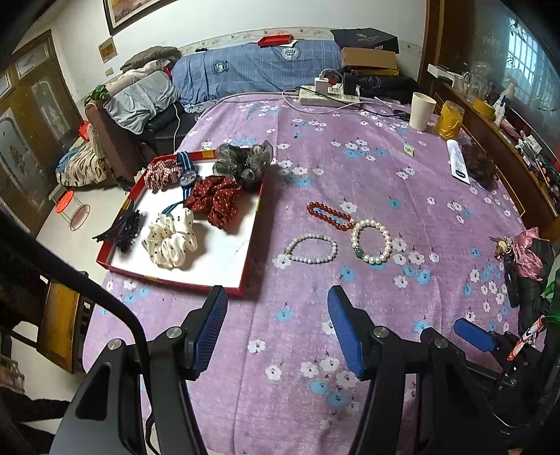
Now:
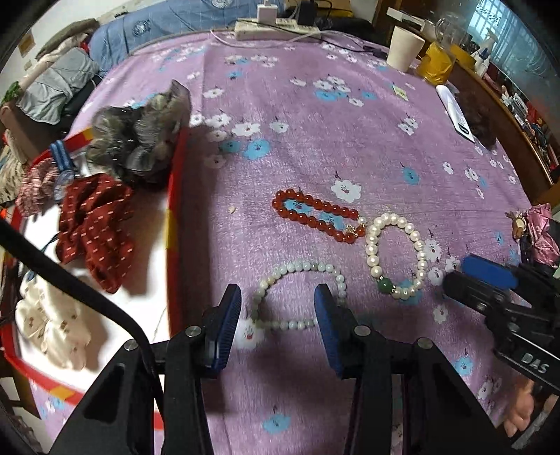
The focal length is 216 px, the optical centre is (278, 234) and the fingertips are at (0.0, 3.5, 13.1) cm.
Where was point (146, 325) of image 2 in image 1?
[231, 248]
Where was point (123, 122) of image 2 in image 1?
[237, 154]
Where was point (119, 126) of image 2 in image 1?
[233, 156]
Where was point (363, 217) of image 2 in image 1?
[353, 219]
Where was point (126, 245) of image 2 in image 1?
[234, 209]
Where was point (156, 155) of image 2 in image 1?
[256, 174]
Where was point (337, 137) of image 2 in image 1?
[351, 179]
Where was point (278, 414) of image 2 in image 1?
[286, 308]
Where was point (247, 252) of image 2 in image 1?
[291, 227]
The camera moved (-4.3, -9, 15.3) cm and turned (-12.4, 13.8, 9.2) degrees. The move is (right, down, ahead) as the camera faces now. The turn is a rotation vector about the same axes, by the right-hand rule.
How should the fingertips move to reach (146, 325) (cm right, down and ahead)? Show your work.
In image 1: (231, 248)
Lens distortion: too large to triangulate
Estimated depth ≈ 11.9 cm
Right of the camera ≈ -9.2 cm
Down from the camera ≈ 6.3 cm
From the fingertips = (right, down, depth) - fingertips = (-9.2, 6.3, 11.9) - (0.0, 3.5, 13.1) = (-9.2, 2.8, -1.2) cm
Between the fingers? no
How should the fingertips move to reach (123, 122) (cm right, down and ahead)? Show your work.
In image 1: (237, 154)
Lens distortion: too large to triangulate
Estimated depth ≈ 12.4 cm
Right of the camera ≈ -12.7 cm
Down from the camera ≈ -9.2 cm
From the fingertips = (right, down, depth) - fingertips = (-12.7, -9.2, 12.4) - (0.0, 3.5, 13.1) = (-12.7, -12.7, -0.7) cm
Between the fingers? no
